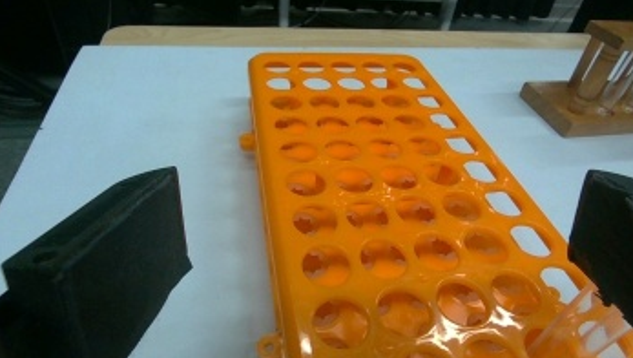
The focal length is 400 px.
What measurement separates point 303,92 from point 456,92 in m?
0.182

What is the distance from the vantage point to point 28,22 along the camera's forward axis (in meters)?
1.137

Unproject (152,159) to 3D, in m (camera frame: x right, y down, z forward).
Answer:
(-0.104, -0.012, 0.257)

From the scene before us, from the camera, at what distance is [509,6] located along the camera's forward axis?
231.8 cm

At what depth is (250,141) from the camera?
0.250m

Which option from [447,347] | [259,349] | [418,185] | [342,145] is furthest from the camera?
[342,145]

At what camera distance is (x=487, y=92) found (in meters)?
0.362

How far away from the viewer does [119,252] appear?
69 millimetres

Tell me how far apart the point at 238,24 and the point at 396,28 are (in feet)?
2.902

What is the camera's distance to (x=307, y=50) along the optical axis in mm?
436

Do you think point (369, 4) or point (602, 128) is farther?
point (369, 4)

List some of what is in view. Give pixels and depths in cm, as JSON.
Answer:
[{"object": "orange rack", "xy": [382, 214], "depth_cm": 17.1}]

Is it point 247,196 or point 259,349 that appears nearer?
point 259,349

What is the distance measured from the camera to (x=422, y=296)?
14.1 centimetres

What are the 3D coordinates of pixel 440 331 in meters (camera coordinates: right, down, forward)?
(0.041, 0.051, 0.131)

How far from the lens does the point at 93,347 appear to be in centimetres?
6.4

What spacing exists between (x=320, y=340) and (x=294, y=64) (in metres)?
0.190

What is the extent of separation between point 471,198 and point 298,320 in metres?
0.100
